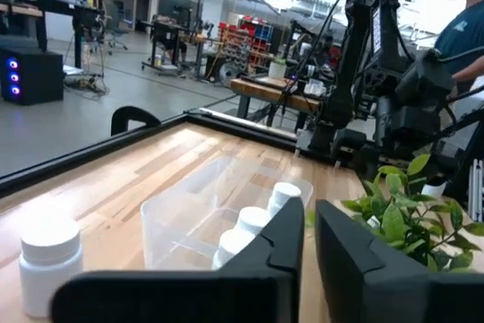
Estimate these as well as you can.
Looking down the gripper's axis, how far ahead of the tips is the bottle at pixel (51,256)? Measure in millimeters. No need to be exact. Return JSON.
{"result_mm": 81}
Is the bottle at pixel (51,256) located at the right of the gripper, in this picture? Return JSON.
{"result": false}
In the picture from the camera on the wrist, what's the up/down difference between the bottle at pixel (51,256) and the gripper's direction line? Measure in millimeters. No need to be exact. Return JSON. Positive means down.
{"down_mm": 82}
